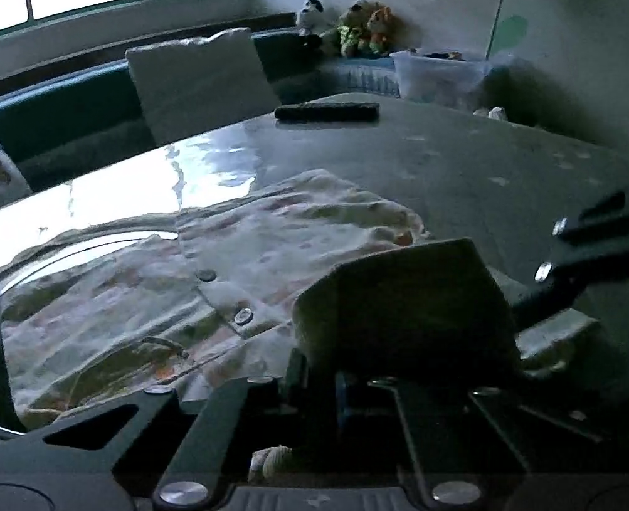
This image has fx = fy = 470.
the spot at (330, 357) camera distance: 14 centimeters
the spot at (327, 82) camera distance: 218 centimeters
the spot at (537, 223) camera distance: 37 centimeters
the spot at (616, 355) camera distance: 23 centimeters
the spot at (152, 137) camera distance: 186 centimeters
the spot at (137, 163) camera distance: 61 centimeters
